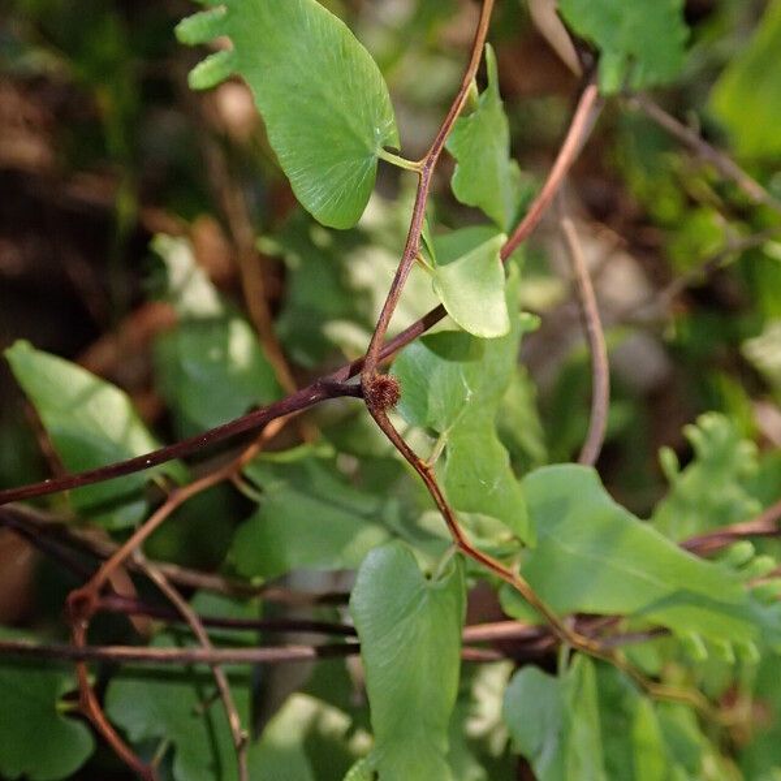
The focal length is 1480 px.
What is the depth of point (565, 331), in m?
0.268
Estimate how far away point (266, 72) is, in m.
0.140
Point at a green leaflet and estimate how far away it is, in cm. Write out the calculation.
Location: (466, 417)
Edge pixels: (445, 331), (518, 536)
Span in the image = sqrt((518 - 445)**2 + (536 - 331)**2) = 218 px
Actual span ~ 2.2 cm
Depth = focal length * actual span / span in the image = 1480 * 2.2 / 218 = 14.9 cm
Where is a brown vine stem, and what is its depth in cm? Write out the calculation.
Location: (592, 345)
Edge pixels: (566, 218), (595, 462)
Span in the image = sqrt((595 - 566)**2 + (462 - 218)**2) = 246 px
Actual span ~ 3.0 cm
Depth = focal length * actual span / span in the image = 1480 * 3.0 / 246 = 18.0 cm
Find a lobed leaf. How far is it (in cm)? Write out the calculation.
Location: (708, 480)
Edge pixels: (678, 540), (734, 424)
Span in the image = sqrt((734 - 678)**2 + (540 - 424)**2) = 129 px
Actual span ~ 1.6 cm
Depth = focal length * actual span / span in the image = 1480 * 1.6 / 129 = 18.4 cm
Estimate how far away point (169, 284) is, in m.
0.190
